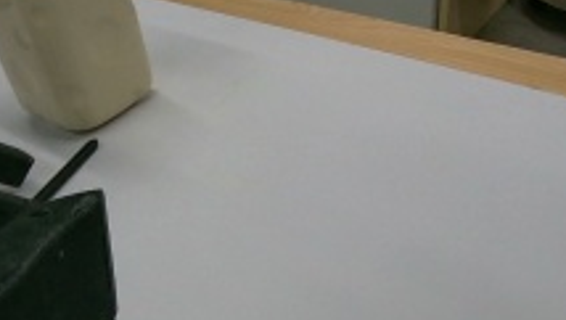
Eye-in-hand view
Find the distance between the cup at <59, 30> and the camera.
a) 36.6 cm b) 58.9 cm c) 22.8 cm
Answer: a
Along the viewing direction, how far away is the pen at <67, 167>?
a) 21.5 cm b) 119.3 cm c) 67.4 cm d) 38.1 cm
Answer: d
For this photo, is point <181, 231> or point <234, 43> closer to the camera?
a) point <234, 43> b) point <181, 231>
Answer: b
